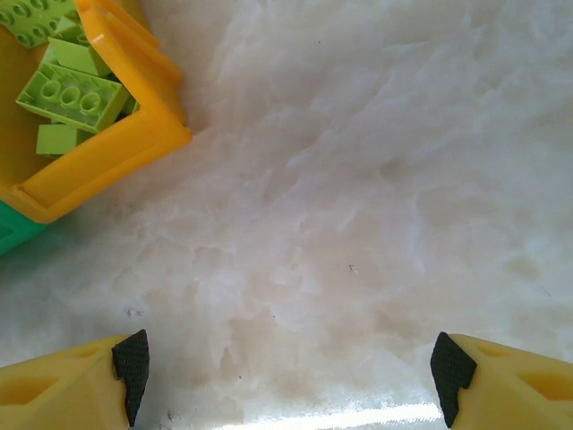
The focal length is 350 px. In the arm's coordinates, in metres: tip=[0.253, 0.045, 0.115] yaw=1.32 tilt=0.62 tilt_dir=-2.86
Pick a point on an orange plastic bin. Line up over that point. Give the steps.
Orange plastic bin: pixel (42, 188)
Going straight down, the gripper lands at: (352, 296)
Error right in the image ~ -0.176 m
Error up in the image ~ 0.062 m
Image right, in the arm's axes = (cos(yaw), sin(yaw)) = (cos(1.32), sin(1.32)) = (0.248, 0.969)
Image up, in the arm's axes = (-sin(yaw), cos(yaw)) = (-0.969, 0.248)
Move = error right * image right + error up * image up = -0.176 * (0.248, 0.969) + 0.062 * (-0.969, 0.248) = (-0.104, -0.155) m
New position = tip + move = (0.253, 0.045) + (-0.104, -0.155) = (0.149, -0.110) m
Distance to move = sqrt((-0.104)**2 + (-0.155)**2) = 0.187 m
Already lined up (within 0.02 m)? 0.187 >= 0.02, so no
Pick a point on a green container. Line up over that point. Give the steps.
Green container: pixel (16, 228)
Going straight down, the gripper lands at: (352, 296)
Error right in the image ~ -0.209 m
Error up in the image ~ 0.039 m
Image right, in the arm's axes = (cos(yaw), sin(yaw)) = (cos(1.32), sin(1.32)) = (0.248, 0.969)
Image up, in the arm's axes = (-sin(yaw), cos(yaw)) = (-0.969, 0.248)
Move = error right * image right + error up * image up = -0.209 * (0.248, 0.969) + 0.039 * (-0.969, 0.248) = (-0.090, -0.193) m
New position = tip + move = (0.253, 0.045) + (-0.090, -0.193) = (0.163, -0.148) m
Distance to move = sqrt((-0.090)**2 + (-0.193)**2) = 0.213 m
Already lined up (within 0.02 m)? 0.213 >= 0.02, so no
